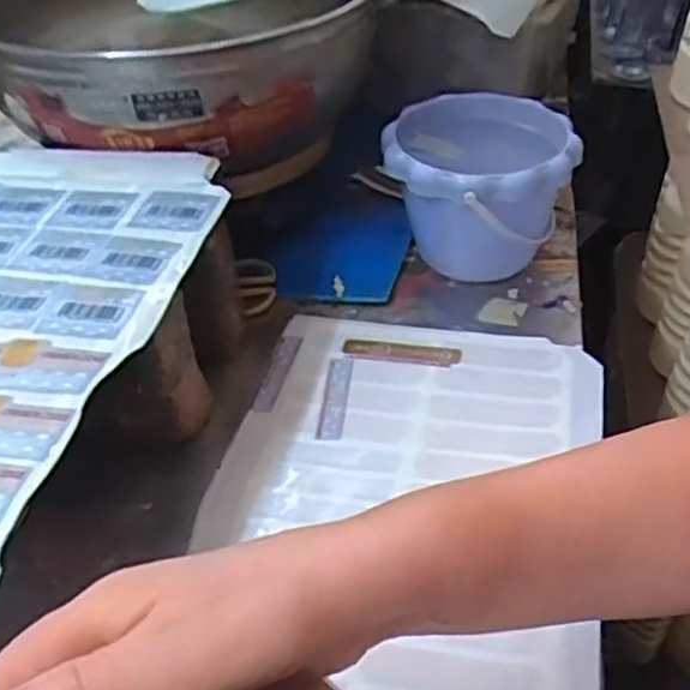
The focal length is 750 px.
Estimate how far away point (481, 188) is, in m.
0.602
